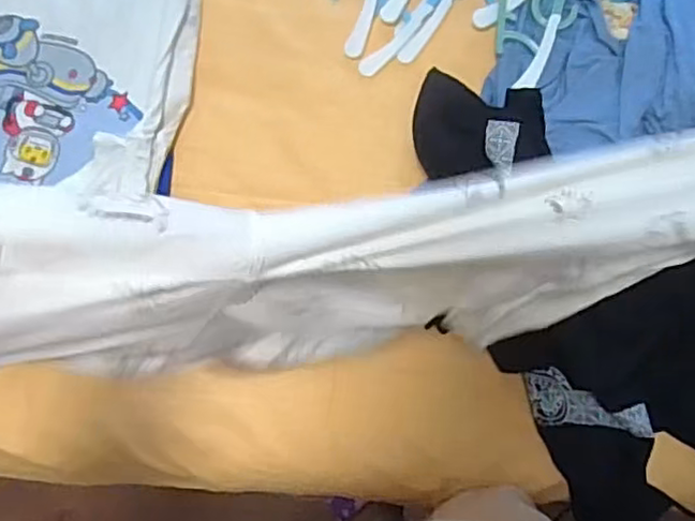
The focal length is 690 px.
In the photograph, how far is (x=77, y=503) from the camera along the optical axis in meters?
1.242

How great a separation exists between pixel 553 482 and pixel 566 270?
35.0cm

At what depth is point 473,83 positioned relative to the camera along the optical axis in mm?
762

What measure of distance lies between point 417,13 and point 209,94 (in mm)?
255

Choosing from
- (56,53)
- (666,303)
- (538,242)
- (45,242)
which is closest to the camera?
(45,242)

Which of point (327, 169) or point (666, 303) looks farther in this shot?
point (327, 169)

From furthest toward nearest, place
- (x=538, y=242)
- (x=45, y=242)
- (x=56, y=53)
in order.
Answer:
(x=56, y=53) → (x=538, y=242) → (x=45, y=242)

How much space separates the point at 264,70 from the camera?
792mm

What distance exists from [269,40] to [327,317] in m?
0.429

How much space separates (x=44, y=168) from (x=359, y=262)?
53.3cm

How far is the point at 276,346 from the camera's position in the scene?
53.0cm

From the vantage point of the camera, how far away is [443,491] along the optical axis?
2.456 feet

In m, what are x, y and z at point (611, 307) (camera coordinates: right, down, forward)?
(0.275, 0.049, 0.705)

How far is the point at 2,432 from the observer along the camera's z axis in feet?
2.562

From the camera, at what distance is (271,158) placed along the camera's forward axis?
2.605 ft

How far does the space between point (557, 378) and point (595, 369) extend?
0.041 meters

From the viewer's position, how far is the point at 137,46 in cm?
77.6

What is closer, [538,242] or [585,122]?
[538,242]

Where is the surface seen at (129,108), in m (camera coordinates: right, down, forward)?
(-0.237, -0.166, 0.768)

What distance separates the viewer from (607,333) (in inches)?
27.79

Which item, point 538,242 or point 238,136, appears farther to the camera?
point 238,136

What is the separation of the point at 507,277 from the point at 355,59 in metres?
0.400

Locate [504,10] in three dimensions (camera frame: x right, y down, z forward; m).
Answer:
(0.176, -0.281, 0.755)
